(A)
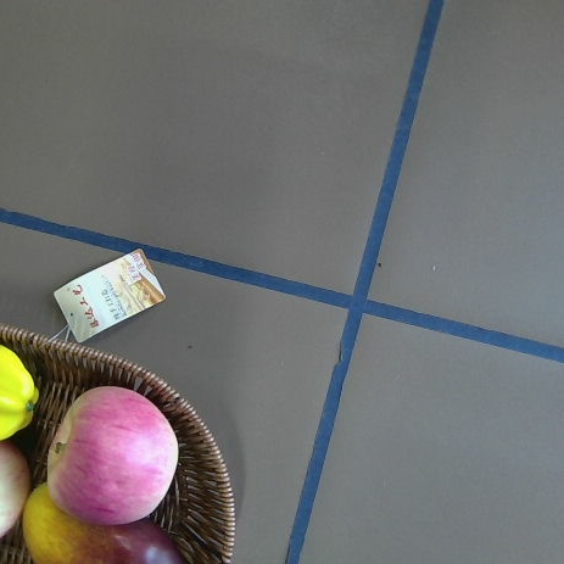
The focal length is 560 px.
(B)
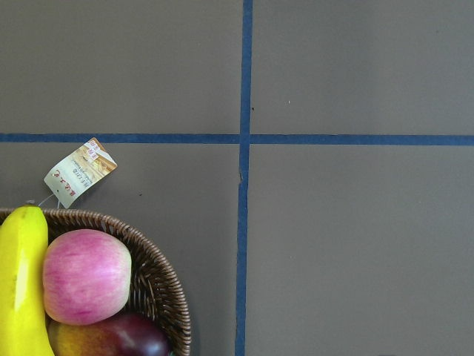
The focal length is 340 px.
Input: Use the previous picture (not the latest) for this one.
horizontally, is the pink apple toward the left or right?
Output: left
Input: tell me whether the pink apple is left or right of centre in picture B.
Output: left
